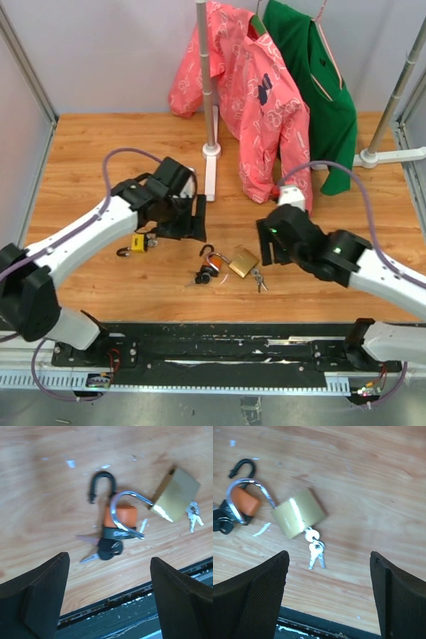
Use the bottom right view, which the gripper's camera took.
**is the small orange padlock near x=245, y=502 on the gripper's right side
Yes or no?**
No.

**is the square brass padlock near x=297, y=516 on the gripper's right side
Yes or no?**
No.

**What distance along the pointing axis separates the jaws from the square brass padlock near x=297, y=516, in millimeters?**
112 mm.

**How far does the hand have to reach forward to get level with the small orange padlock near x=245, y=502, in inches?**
4.9 in.

